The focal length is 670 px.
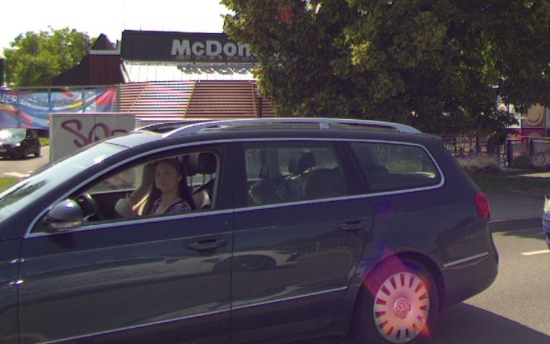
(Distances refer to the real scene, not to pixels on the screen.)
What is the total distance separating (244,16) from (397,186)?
10342 millimetres

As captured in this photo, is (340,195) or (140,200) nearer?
(340,195)

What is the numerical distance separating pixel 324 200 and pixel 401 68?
36.1ft

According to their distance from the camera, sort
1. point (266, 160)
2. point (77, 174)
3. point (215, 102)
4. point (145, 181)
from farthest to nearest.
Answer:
point (215, 102), point (266, 160), point (145, 181), point (77, 174)

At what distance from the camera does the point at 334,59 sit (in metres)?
12.9

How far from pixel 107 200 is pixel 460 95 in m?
10.5

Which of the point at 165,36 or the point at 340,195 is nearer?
the point at 340,195

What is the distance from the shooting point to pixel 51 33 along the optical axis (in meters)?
75.2

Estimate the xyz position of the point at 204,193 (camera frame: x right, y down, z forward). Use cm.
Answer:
(-41, 12, 404)

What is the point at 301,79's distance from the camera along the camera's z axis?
14324 mm

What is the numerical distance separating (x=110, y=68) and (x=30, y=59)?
37.5 m

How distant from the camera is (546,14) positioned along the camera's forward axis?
482 inches

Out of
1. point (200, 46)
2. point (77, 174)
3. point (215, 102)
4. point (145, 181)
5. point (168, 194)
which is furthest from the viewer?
point (200, 46)

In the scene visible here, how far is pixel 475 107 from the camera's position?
56.9 ft

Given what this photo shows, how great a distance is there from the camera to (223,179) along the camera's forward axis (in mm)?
3949

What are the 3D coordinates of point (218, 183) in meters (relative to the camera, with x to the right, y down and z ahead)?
(-0.32, 0.06, 3.96)

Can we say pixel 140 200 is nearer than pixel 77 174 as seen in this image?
No

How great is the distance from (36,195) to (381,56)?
9545 mm

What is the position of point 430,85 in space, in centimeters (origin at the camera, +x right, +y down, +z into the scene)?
(322, -171, 1347)

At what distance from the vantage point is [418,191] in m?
4.42

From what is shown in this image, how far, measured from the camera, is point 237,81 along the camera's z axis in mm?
23542

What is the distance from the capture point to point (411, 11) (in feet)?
43.5

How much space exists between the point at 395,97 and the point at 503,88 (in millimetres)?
2414
